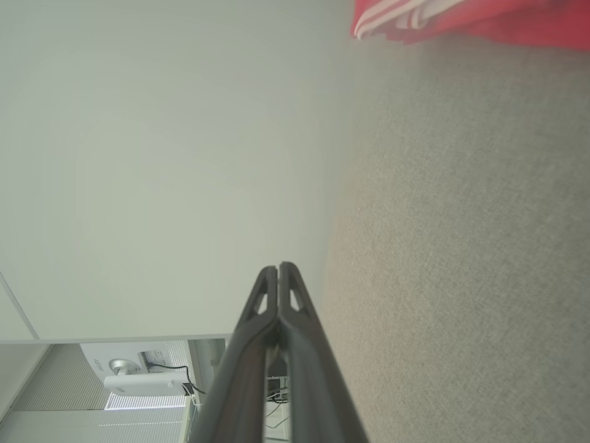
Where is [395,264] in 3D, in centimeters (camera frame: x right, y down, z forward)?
(8.3, 3.6, 25.9)

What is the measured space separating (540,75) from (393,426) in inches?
11.16

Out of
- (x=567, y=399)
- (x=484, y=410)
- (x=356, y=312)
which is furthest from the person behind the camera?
(x=356, y=312)

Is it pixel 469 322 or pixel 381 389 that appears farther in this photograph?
pixel 381 389

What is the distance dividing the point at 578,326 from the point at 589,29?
11.1 cm

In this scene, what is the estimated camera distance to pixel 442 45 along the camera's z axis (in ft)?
0.649

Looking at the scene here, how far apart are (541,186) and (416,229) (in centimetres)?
9.5

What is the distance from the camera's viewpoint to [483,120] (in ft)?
0.543

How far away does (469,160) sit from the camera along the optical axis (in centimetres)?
17.6

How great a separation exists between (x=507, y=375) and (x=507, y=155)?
109mm

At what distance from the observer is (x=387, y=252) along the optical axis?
0.272 metres

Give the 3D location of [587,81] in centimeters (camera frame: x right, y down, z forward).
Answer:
(11.1, -5.3, 11.6)

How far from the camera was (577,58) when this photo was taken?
11.9 centimetres

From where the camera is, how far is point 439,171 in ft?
0.661

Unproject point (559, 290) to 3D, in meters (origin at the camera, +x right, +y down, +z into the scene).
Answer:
(0.111, 0.029, 0.130)

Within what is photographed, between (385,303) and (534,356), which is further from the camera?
(385,303)

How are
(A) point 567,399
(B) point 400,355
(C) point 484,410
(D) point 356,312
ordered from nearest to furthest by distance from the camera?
(A) point 567,399
(C) point 484,410
(B) point 400,355
(D) point 356,312

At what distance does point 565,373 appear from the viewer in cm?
12.8

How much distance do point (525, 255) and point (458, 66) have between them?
0.115m

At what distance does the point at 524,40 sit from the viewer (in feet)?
0.439

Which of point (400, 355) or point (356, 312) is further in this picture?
point (356, 312)

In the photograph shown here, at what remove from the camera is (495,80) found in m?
0.157

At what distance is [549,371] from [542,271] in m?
0.044
